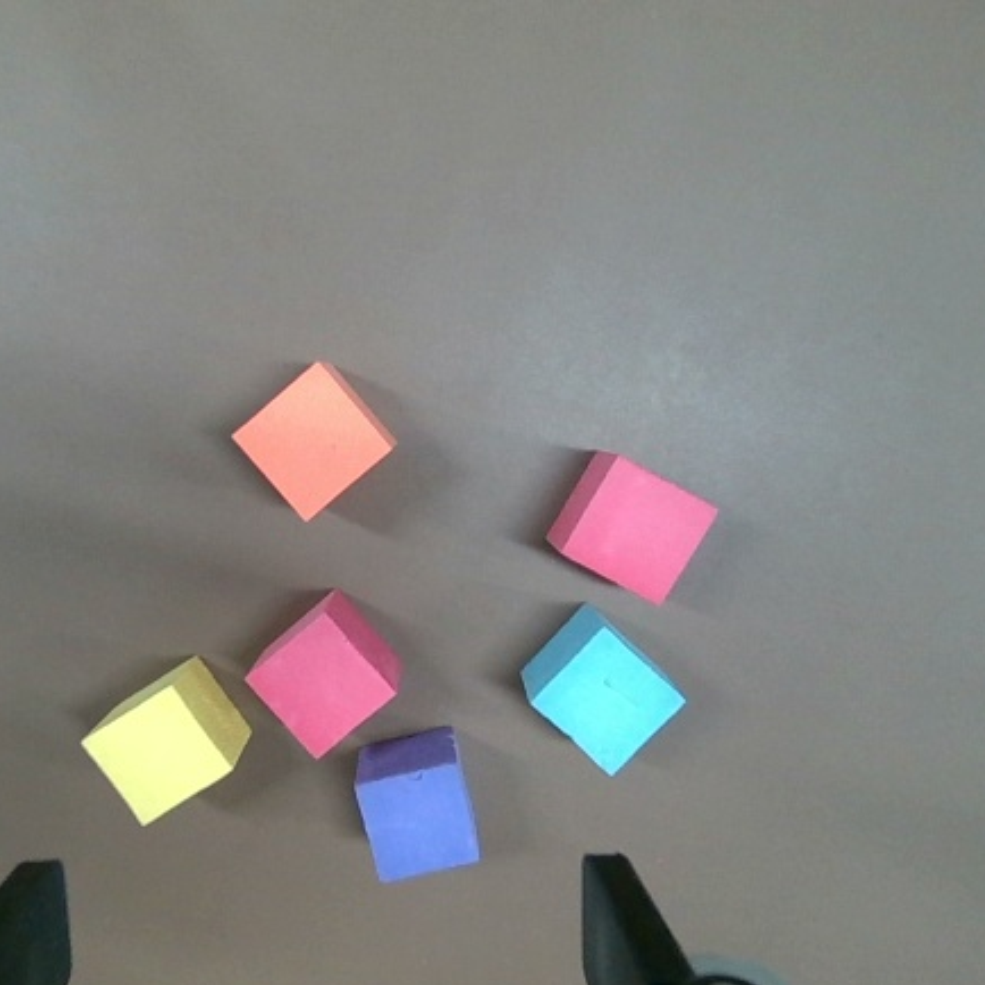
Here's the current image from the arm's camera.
- Would a person carrying the orange block @ (316, 436) over to the light blue block @ (609, 697) have to move it toward the right or the left side of the photo?
[1] left
[2] right
- 2
- Which horizontal direction in the frame leads the light blue block @ (609, 697) to the purple block @ (411, 788)?
[1] left
[2] right
- 1
- right or left: the yellow block @ (169, 738) position relative to gripper in the photo?
[1] left
[2] right
- 1
- To reach the light blue block @ (609, 697), does the pink block @ (330, 670) need to go left or right, judging by the image?
[1] left
[2] right
- 2
- Looking from the yellow block @ (169, 738) in the image, is the orange block @ (316, 436) up or down?
[1] up
[2] down
- 1
- In the image, is the orange block @ (316, 436) down or up with respect to the purple block @ (411, 788)?
[1] up
[2] down
- 1
- Image question: is the orange block @ (316, 436) up or down from the light blue block @ (609, 697)?
[1] up
[2] down
- 1
- The pink block @ (330, 670) remains still. In the picture, must the orange block @ (316, 436) travel down or up to get to it?
[1] up
[2] down
- 2
